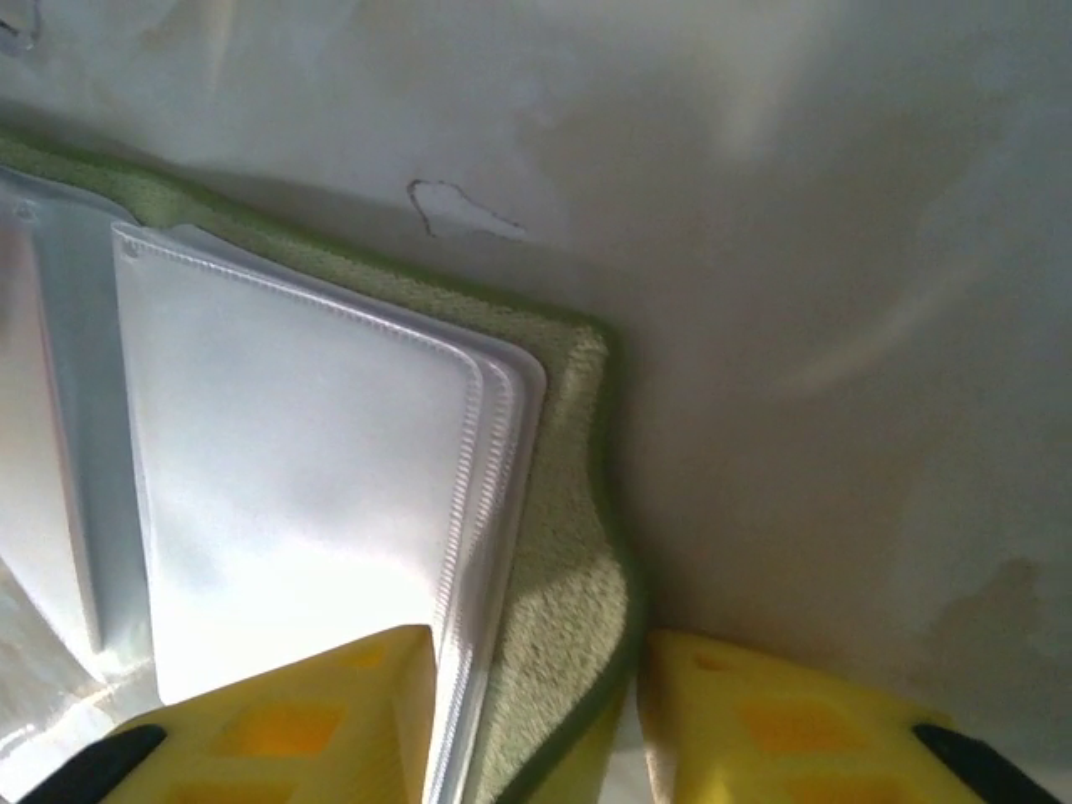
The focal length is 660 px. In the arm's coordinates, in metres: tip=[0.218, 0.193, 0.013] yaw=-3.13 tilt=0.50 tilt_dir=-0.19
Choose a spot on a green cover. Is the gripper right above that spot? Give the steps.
Green cover: at (572, 635)
Where the gripper would land: (541, 656)
Gap right in the image ≈ 0.004 m
Gap up in the image ≈ 0.006 m
Image right, in the arm's axes = (cos(yaw), sin(yaw)) = (cos(-3.13), sin(-3.13)) = (-1.000, -0.012)
Image up, in the arm's axes = (-sin(yaw), cos(yaw)) = (0.012, -1.000)
Move = gap right × image right + gap up × image up = 0.004 × (-1.000, -0.012) + 0.006 × (0.012, -1.000) = (-0.004, -0.006) m
Goal = tip + move = (0.218, 0.193) + (-0.004, -0.006) = (0.214, 0.187) m
Length of the move = √((-0.004)² + (-0.006)²) = 0.007 m
Lined up (within 0.02 m)? 0.007 < 0.02, so yes
